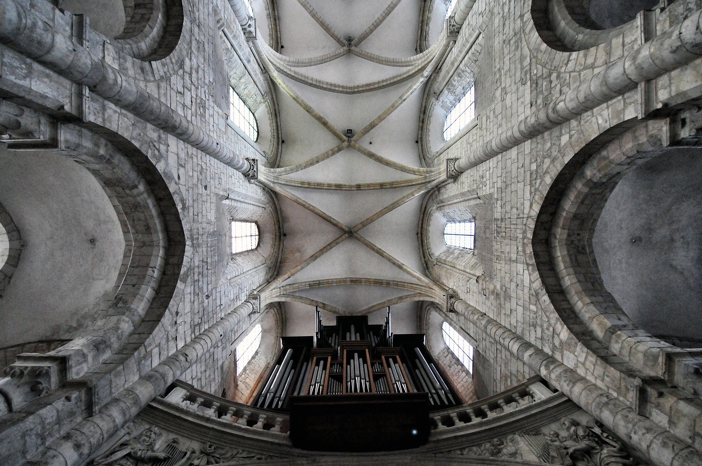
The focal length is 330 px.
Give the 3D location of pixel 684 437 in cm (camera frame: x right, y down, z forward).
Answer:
(398, 245, 392)

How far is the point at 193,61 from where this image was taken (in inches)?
279

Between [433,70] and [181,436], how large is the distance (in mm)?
13234

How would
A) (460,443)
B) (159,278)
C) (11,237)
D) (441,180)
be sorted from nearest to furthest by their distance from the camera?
(460,443)
(159,278)
(11,237)
(441,180)

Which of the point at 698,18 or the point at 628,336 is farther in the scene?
the point at 628,336

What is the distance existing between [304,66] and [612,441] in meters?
14.4

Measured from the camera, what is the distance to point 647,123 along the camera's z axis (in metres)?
4.61

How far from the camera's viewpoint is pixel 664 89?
4004 mm

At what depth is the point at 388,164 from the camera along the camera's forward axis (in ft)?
45.8

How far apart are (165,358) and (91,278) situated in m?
4.40

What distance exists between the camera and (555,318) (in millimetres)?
6047

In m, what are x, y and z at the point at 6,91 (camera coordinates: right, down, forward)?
(-3.69, -1.51, 3.52)

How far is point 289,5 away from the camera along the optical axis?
13383 millimetres

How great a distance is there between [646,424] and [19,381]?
26.2 ft

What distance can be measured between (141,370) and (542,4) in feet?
33.1

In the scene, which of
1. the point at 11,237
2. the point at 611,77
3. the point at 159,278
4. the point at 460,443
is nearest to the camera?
the point at 611,77

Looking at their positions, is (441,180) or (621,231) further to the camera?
(441,180)

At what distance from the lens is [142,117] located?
545 centimetres

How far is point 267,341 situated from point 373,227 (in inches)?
273

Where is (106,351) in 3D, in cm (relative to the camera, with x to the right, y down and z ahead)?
(-388, 189, 522)

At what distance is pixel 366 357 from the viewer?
9766 millimetres

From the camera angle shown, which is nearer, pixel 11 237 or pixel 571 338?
pixel 571 338

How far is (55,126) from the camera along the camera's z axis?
4.26m
